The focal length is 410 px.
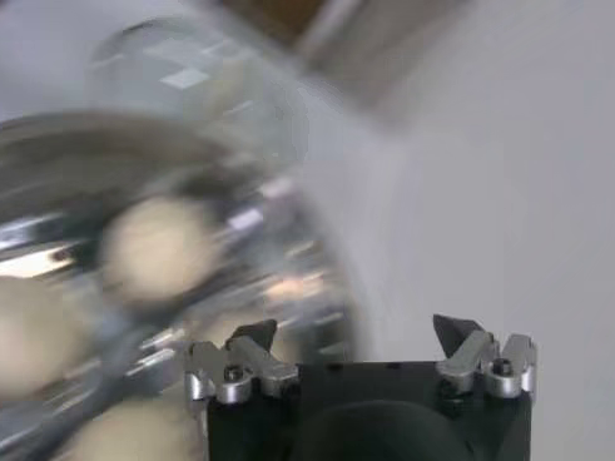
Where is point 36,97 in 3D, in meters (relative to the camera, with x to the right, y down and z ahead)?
(-0.306, -0.151, 0.499)

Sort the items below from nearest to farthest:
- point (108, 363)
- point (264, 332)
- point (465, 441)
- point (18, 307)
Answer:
point (465, 441)
point (264, 332)
point (18, 307)
point (108, 363)

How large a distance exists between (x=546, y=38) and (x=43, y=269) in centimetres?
71.8

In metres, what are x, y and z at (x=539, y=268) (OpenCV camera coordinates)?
(0.256, 0.042, 0.431)

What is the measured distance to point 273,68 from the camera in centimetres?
73.6

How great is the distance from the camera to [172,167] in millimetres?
332

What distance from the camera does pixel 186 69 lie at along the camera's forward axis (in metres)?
0.627

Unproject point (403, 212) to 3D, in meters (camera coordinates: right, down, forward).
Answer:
(0.176, -0.033, 0.738)

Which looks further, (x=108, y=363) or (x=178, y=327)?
(x=178, y=327)

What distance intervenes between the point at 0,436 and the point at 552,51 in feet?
2.455

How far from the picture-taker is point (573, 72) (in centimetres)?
52.8

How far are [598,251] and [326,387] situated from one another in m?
0.360

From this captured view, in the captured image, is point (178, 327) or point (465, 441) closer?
point (465, 441)

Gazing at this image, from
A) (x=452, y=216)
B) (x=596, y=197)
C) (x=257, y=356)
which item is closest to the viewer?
(x=257, y=356)

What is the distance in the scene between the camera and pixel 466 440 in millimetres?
122

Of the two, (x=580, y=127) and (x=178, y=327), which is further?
(x=580, y=127)

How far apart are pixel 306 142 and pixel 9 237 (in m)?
0.478

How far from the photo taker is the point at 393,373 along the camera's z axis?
158 millimetres

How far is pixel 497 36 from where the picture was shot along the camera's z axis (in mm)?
738

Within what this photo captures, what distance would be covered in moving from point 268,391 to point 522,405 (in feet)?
0.299

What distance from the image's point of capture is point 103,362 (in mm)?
301

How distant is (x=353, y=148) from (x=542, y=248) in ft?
1.338

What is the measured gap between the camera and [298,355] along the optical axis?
1.077ft
